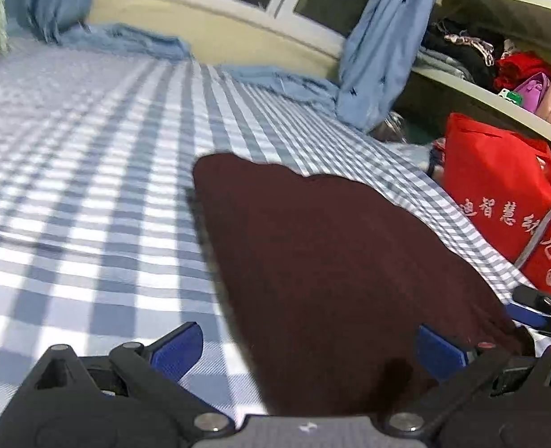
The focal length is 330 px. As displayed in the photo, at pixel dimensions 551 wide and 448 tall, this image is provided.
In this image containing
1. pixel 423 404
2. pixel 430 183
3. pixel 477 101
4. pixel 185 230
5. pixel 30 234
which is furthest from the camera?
pixel 477 101

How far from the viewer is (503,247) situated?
1.995 ft

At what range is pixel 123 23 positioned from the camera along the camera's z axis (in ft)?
3.426

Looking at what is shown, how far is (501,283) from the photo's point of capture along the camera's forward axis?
1.699ft

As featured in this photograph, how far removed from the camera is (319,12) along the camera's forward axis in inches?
52.26

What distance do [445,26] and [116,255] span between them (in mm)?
1553

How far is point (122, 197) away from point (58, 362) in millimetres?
262

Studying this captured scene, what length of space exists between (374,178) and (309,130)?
0.800 feet

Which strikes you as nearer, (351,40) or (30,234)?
(30,234)

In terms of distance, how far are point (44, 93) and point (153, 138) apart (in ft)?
0.876

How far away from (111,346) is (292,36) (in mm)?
1448

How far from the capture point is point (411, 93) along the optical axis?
4.594ft

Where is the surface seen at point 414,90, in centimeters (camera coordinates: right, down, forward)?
(64.9, -65.3, 140.2)

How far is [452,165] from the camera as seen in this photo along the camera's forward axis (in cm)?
76.7

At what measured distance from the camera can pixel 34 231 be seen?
0.739 ft

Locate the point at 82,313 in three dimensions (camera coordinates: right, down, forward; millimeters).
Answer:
(-132, 57, 190)

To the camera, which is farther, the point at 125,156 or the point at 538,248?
the point at 538,248

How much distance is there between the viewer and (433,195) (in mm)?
768

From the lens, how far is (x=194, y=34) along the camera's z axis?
1.185 m

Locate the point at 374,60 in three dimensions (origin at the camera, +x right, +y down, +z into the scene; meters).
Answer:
(0.383, -0.668, 1.185)

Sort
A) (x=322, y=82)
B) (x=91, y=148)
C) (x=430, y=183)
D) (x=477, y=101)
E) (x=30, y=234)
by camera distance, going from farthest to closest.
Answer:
(x=322, y=82) > (x=477, y=101) > (x=430, y=183) > (x=91, y=148) > (x=30, y=234)

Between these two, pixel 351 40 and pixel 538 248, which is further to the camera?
pixel 351 40

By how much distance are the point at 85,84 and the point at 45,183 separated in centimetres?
40.9
